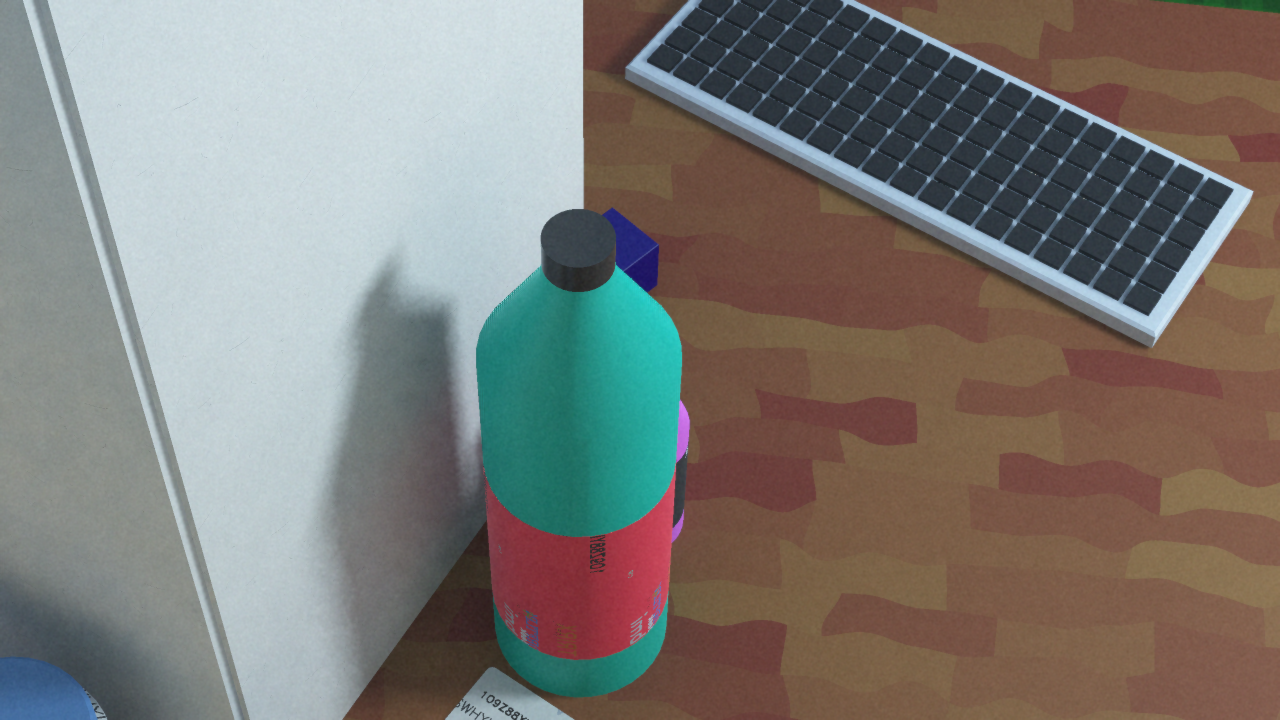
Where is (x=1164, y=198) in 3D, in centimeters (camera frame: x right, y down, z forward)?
(30.5, -9.4, 126.5)

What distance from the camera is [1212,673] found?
110.3 cm

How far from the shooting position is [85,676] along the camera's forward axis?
3.382 feet

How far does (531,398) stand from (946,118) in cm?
48.9

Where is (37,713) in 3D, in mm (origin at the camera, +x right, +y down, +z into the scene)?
(-256, 150, 922)

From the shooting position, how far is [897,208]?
1.265 m

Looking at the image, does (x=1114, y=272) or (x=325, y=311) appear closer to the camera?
(x=325, y=311)

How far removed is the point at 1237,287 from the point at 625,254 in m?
0.355

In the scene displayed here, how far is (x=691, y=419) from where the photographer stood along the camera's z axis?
1.188 metres

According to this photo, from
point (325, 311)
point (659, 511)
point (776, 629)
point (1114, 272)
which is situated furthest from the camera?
point (1114, 272)

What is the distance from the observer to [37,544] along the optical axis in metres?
0.929

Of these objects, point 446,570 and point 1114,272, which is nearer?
point 446,570

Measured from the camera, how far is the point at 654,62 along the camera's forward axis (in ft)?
4.332

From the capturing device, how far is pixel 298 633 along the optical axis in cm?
97.8

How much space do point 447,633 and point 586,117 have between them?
36.0 cm

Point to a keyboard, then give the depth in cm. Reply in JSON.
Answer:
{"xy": [953, 150], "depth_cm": 128.7}

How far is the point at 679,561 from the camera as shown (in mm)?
1135

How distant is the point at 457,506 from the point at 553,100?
231 mm
